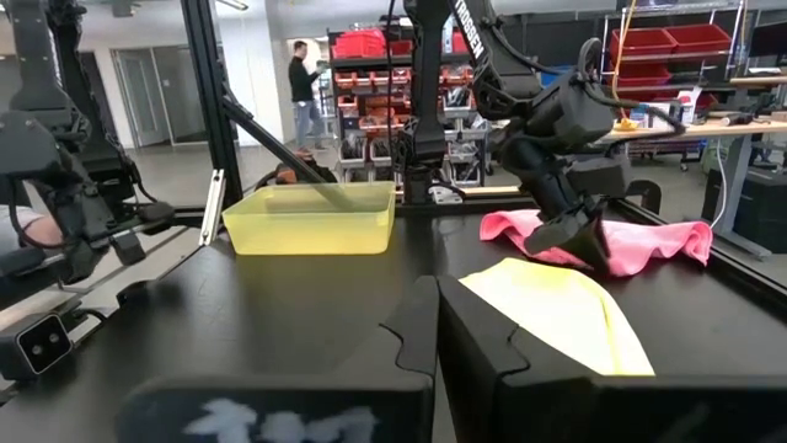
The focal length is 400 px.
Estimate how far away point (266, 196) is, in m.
0.728
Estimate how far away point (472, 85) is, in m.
0.509
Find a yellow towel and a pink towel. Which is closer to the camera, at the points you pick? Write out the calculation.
Yellow towel: at (547, 297), depth: about 41.4 cm
Pink towel: at (637, 241), depth: about 53.1 cm
Compare the depths: 41.4 < 53.1
Closer to the camera: yellow towel
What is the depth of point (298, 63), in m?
4.235
